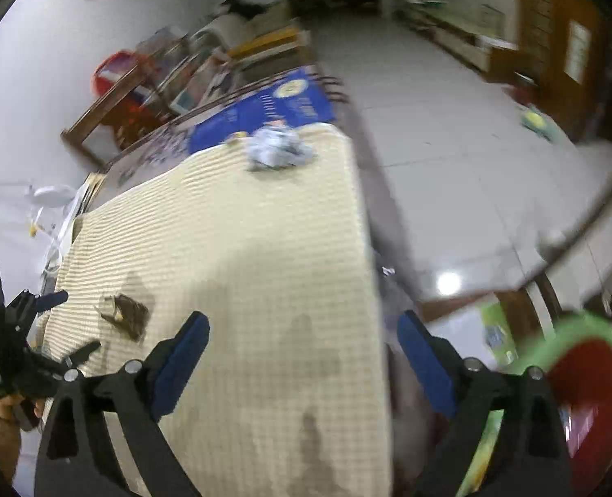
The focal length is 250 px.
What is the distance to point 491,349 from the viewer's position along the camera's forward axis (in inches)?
11.94

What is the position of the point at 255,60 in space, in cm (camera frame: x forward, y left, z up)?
(148.6, 38.3, 143.0)

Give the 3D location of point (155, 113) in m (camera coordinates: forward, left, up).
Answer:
(0.828, 0.653, 0.583)

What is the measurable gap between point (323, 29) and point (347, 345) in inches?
166.24

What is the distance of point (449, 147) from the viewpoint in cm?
116.2

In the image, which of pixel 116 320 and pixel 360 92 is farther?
pixel 360 92

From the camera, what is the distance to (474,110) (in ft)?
4.10

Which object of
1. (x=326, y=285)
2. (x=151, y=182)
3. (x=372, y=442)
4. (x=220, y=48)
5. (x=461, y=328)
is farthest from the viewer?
(x=220, y=48)

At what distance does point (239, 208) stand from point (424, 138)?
134.6cm

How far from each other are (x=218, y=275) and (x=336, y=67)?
7.989 feet

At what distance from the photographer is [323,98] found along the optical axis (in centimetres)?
35.4

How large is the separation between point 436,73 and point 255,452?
2458 mm

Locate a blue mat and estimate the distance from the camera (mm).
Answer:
[272,107], 382 mm

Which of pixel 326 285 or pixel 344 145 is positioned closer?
pixel 326 285

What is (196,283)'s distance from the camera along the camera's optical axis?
267mm

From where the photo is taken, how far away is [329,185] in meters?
0.28

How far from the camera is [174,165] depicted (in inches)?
16.25

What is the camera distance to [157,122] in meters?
0.83
